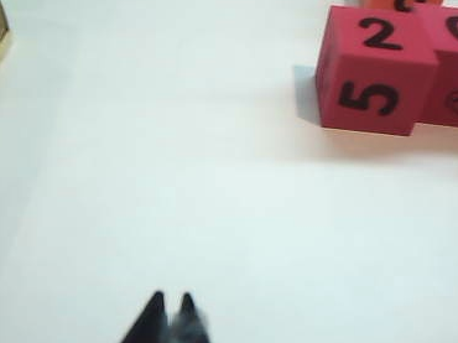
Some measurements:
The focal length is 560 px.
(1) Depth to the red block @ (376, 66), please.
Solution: 28.8 cm
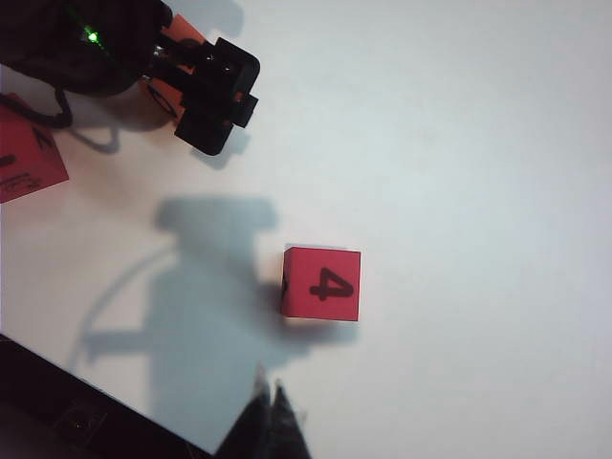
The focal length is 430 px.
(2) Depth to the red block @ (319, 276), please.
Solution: 30.7 cm
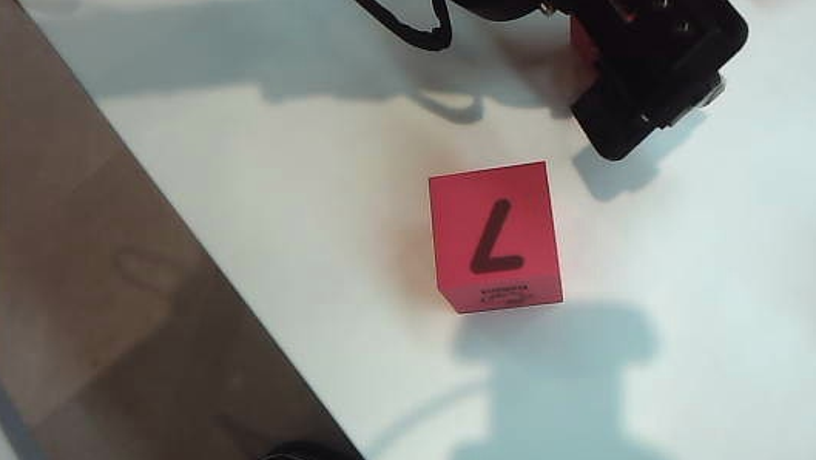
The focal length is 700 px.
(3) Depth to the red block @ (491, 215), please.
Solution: 29.1 cm
